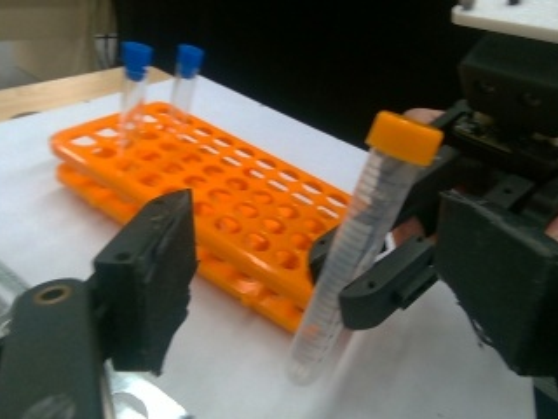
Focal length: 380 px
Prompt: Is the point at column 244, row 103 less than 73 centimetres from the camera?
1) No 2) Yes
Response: 2

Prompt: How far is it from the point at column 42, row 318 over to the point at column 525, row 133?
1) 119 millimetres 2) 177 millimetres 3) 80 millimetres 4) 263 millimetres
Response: 2

